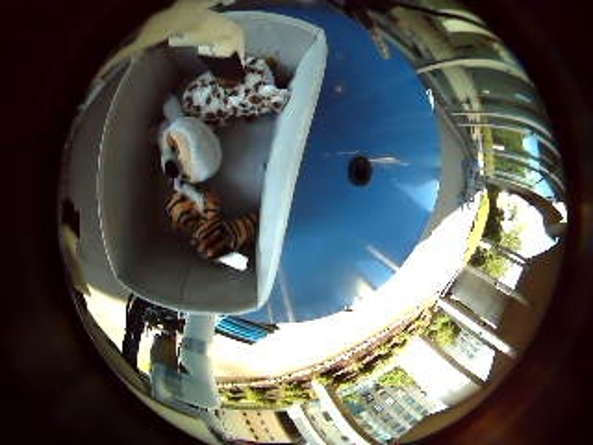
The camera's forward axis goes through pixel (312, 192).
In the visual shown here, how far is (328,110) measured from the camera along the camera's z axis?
0.849 feet

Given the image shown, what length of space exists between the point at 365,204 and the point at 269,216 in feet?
0.93

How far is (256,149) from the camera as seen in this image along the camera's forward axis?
0.22 metres

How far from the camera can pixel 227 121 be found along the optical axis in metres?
0.18

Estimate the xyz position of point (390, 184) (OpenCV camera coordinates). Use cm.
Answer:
(23.3, -6.2, 37.6)

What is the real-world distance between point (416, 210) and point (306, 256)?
0.46m

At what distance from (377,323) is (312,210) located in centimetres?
428.6

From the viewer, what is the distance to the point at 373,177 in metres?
0.34

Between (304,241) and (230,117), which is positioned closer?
(230,117)

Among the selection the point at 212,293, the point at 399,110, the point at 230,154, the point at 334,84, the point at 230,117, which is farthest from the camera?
the point at 399,110

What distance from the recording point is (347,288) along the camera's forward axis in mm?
437

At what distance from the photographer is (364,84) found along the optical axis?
0.871 feet

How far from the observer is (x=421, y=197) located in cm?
46.6

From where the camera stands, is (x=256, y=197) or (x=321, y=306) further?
(x=321, y=306)

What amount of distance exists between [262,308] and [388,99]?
69.6cm

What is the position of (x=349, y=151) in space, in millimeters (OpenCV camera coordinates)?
(88, -124, 300)

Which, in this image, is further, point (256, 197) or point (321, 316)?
point (321, 316)

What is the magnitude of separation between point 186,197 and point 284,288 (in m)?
0.31

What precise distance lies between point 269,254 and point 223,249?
3.23 inches

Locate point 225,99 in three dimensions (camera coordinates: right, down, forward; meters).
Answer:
(-0.107, -0.133, 0.129)

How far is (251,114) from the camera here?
17.2cm

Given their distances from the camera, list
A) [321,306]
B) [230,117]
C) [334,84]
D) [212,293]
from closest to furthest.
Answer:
[212,293] → [230,117] → [334,84] → [321,306]

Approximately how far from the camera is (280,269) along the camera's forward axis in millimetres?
319
